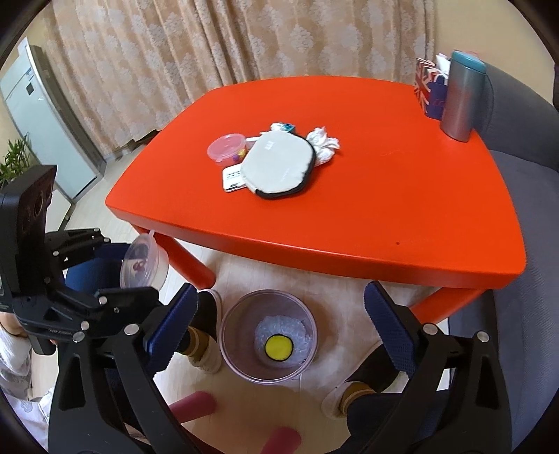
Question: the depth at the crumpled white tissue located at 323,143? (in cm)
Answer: 25.5 centimeters.

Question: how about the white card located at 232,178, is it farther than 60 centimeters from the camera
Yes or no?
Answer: No.

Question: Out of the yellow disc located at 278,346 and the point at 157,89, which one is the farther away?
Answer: The point at 157,89.

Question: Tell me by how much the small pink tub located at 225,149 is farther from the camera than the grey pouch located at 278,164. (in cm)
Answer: 6.1 centimeters.

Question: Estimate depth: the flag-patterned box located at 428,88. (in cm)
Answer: 26.4 centimeters.

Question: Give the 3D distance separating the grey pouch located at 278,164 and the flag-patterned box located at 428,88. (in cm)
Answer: 33.4 centimeters.

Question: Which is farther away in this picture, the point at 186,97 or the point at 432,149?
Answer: The point at 186,97.

